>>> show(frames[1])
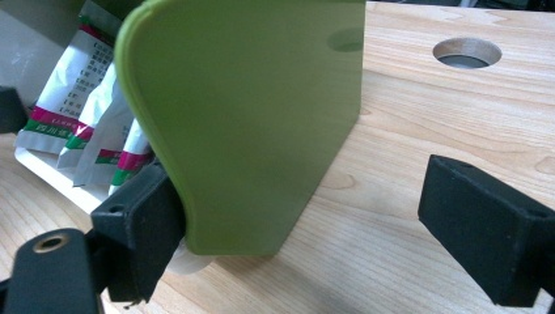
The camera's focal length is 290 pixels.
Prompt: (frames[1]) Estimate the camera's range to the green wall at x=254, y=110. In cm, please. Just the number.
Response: 9.4

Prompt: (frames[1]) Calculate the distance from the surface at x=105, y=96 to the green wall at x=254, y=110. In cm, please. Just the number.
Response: 8.5

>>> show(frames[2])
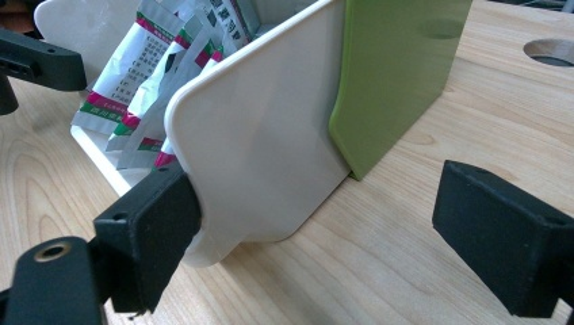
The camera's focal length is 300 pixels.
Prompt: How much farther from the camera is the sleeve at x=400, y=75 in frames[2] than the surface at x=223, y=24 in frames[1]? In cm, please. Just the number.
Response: 8.4

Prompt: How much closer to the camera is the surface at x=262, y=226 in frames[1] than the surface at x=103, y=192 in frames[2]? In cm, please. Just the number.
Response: 8.2

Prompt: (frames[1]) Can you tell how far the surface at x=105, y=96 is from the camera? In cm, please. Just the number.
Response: 13.3

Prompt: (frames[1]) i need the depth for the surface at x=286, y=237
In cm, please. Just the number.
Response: 15.3

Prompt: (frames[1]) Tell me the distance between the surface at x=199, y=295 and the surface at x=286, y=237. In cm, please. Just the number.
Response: 5.3

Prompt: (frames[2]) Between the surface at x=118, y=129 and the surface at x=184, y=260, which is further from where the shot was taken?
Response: surface at x=118, y=129

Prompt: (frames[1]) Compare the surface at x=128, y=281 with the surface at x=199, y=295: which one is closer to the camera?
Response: surface at x=128, y=281

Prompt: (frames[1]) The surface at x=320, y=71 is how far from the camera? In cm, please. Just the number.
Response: 12.9

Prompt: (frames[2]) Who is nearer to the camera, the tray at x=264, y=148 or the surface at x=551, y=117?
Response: tray at x=264, y=148

